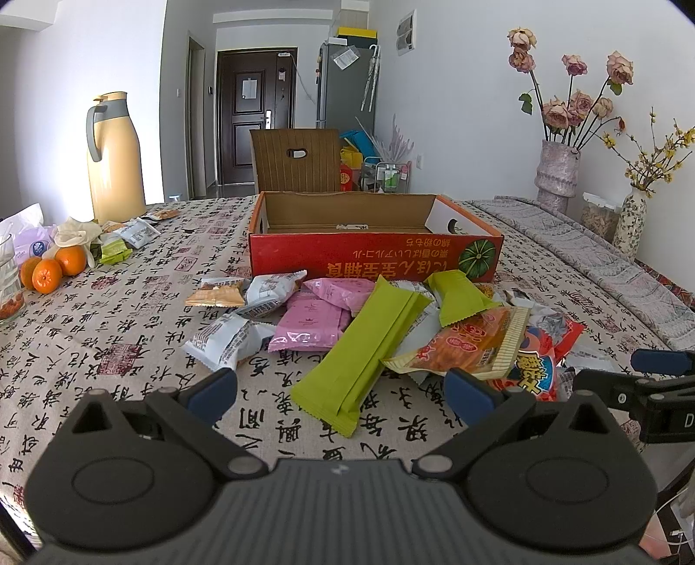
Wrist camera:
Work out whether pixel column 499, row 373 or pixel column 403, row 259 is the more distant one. pixel column 403, row 259
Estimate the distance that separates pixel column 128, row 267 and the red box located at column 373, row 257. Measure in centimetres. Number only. 36.1
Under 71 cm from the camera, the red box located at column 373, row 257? Yes.
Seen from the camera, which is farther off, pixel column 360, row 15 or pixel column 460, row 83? pixel column 360, row 15
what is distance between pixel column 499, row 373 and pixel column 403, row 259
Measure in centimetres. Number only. 22.0
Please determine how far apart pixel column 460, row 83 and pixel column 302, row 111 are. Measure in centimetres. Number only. 350.2
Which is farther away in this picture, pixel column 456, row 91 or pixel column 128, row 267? pixel column 456, row 91
